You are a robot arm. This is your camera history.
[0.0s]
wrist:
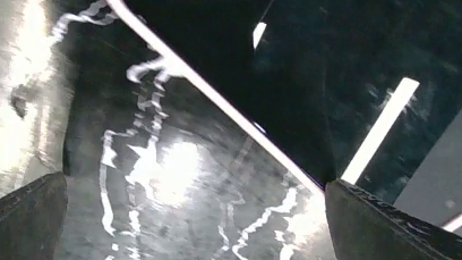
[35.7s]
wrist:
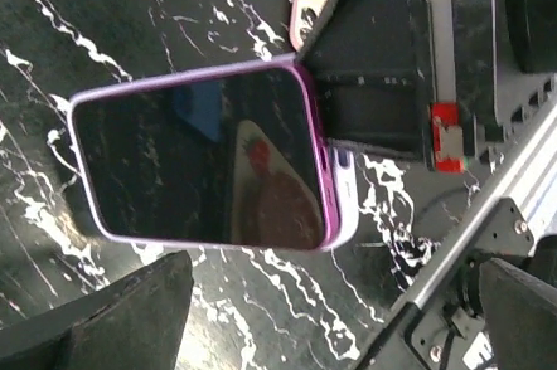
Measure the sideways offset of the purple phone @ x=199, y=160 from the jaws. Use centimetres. left by 5.8 centimeters
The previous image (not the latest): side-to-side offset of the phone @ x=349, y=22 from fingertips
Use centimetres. right by 4.6 centimeters
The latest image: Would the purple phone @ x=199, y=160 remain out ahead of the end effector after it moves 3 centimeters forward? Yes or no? yes
